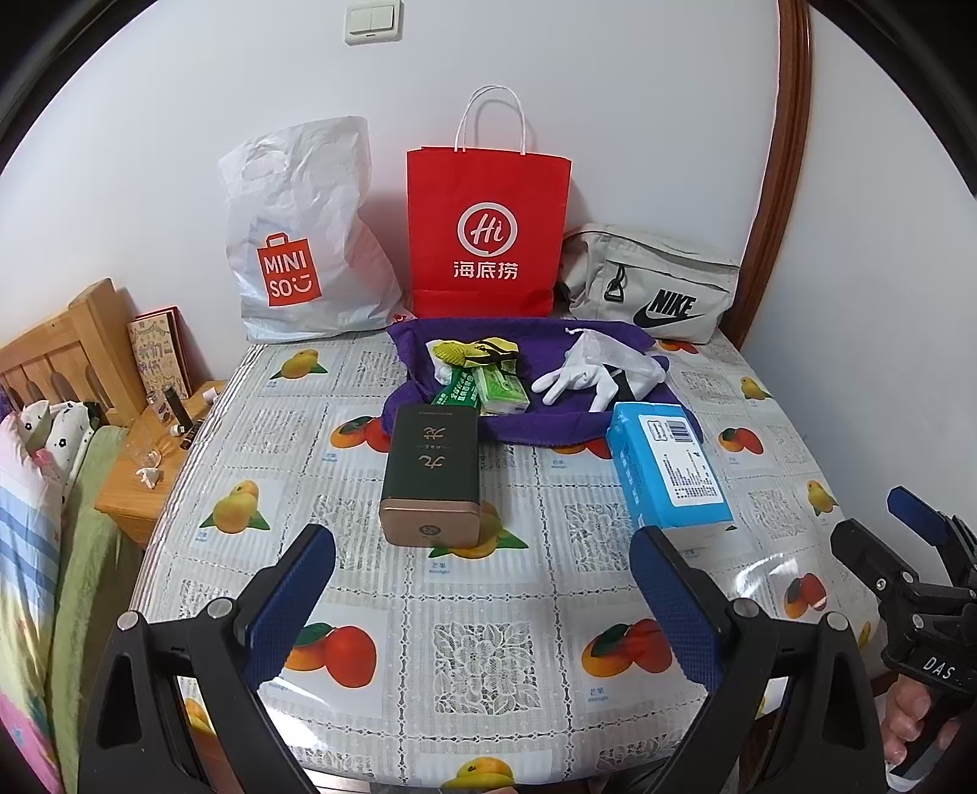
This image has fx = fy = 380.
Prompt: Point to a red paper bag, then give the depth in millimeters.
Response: 485,233, 491 mm

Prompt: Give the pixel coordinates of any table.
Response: 482,660

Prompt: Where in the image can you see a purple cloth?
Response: 531,422

